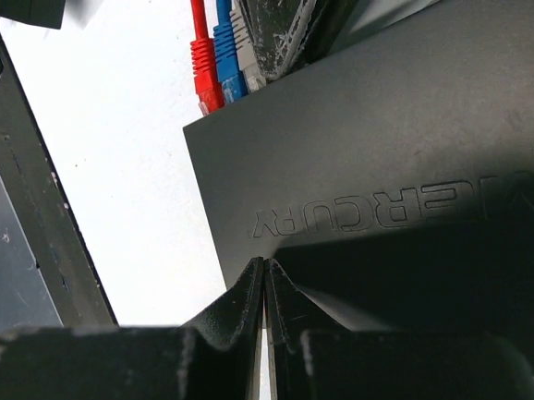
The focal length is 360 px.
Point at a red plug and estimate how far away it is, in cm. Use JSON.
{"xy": [206, 69], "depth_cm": 16.0}
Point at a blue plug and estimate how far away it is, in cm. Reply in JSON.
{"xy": [228, 65], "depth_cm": 15.1}
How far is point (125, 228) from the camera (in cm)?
27.6
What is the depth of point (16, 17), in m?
0.207
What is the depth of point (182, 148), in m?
0.211
